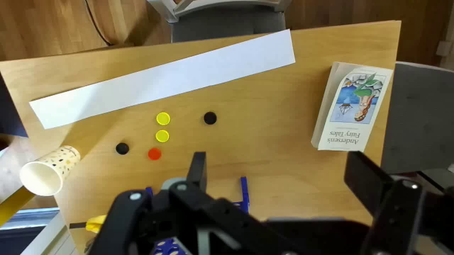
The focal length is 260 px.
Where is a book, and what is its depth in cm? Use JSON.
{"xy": [350, 109], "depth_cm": 57.2}
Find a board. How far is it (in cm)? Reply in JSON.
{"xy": [244, 198], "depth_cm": 66.9}
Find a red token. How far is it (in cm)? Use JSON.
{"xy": [154, 153], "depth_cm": 68.1}
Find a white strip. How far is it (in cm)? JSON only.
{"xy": [170, 79], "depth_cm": 60.8}
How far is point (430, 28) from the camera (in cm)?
129.0
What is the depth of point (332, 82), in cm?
56.4
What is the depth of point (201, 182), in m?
0.13
